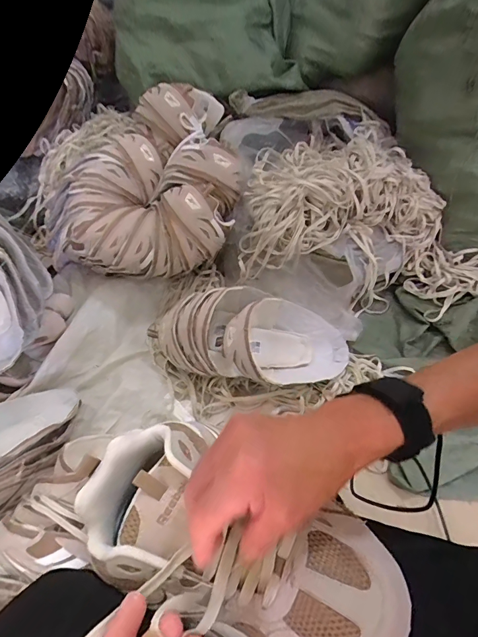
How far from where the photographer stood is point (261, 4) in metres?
0.925

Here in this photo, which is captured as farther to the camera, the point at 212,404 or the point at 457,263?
the point at 457,263

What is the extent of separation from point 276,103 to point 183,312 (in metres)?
0.639

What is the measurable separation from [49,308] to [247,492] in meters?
0.683

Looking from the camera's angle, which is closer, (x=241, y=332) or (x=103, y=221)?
(x=241, y=332)

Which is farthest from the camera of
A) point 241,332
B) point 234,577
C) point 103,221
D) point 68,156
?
point 68,156

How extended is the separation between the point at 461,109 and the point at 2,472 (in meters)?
1.061

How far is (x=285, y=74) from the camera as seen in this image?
37.53 inches

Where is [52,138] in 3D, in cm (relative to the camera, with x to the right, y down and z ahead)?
(-47.1, -45.6, 92.9)

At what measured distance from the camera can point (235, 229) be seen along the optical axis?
0.784 meters

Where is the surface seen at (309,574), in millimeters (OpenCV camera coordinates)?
(48, 172, 247)

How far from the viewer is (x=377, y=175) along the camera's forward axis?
774 mm

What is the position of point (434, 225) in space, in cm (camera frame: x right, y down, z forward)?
(44.4, -21.2, 83.5)

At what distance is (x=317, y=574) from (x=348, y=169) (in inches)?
28.92

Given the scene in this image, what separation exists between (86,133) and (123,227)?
37.0 centimetres

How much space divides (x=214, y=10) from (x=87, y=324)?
847 mm

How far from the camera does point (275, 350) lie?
28.10 inches

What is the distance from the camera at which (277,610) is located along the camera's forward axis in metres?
0.242

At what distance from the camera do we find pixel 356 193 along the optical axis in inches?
30.47

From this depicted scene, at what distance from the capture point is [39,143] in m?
0.945

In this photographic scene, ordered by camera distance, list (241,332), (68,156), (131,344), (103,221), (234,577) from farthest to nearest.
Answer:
(68,156) → (131,344) → (103,221) → (241,332) → (234,577)

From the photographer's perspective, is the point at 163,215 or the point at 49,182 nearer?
the point at 163,215

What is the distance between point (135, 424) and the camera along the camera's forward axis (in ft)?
2.297
